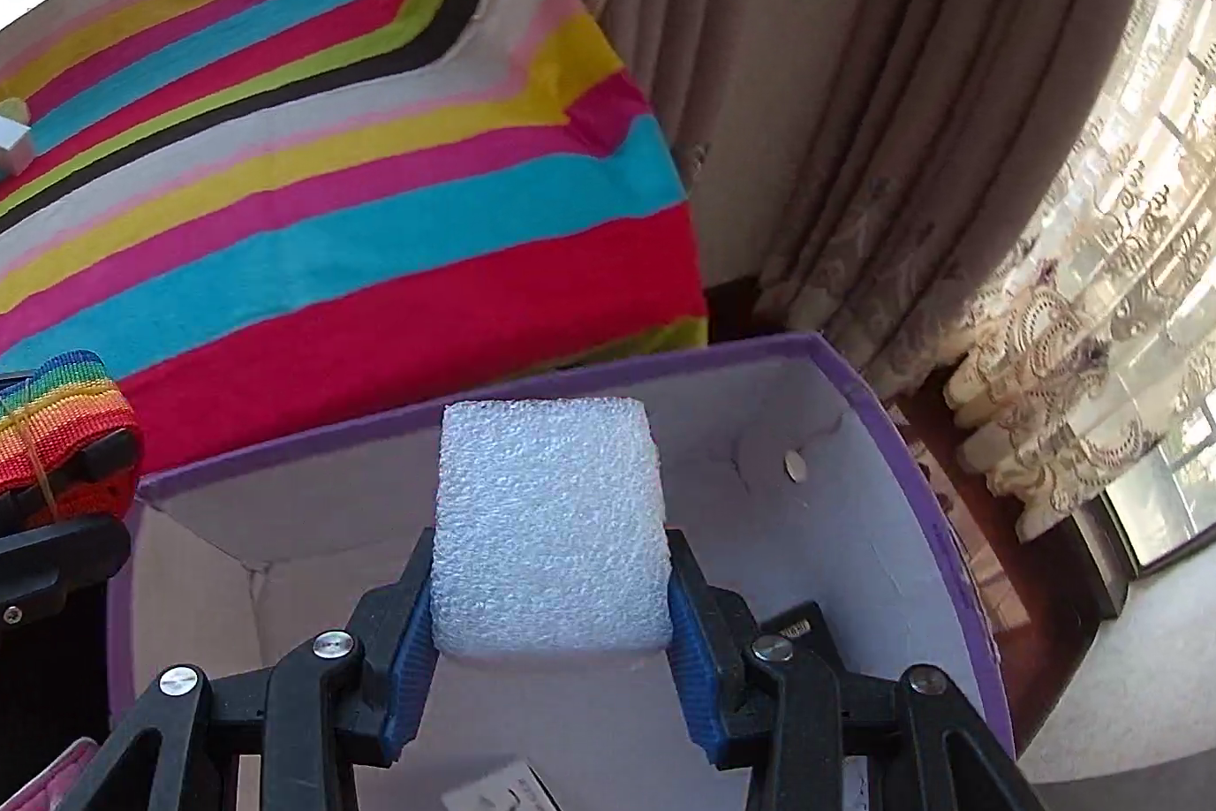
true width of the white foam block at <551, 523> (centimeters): 4
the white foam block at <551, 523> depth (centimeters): 10
